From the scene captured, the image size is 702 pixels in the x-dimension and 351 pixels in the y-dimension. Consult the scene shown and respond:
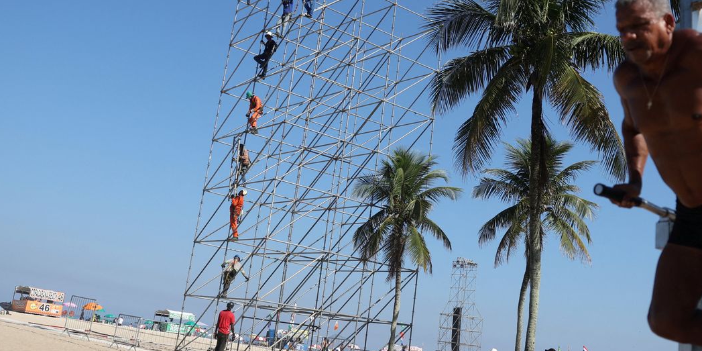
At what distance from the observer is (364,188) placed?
2411 centimetres

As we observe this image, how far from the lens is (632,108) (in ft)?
9.23

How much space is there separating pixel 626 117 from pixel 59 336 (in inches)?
918

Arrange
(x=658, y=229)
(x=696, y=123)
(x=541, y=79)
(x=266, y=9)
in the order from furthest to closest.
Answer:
1. (x=266, y=9)
2. (x=541, y=79)
3. (x=658, y=229)
4. (x=696, y=123)

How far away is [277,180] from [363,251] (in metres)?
3.76

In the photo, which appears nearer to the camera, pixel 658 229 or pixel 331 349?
pixel 658 229

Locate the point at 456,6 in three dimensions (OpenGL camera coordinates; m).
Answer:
(2.08, 3.34, -14.70)

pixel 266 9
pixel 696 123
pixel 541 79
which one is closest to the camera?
pixel 696 123

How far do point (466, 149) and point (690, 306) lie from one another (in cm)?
1196

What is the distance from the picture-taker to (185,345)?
24278mm

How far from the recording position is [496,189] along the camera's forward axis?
24908 mm

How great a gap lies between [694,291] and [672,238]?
0.71 feet

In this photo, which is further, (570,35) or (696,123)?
(570,35)

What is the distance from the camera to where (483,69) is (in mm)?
14518

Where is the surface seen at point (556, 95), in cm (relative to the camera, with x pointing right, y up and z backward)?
(383, 149, -1380)

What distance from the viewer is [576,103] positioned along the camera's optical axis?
44.1 ft

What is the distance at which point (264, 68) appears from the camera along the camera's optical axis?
23836 millimetres

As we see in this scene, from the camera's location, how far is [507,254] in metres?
26.3

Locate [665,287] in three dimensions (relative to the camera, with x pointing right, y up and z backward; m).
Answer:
(1.15, -0.41, -2.70)

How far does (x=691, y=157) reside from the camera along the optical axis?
2.62 metres

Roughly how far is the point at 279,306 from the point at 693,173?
64.1 feet

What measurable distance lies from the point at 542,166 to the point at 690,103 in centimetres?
1170

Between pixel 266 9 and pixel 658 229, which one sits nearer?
pixel 658 229
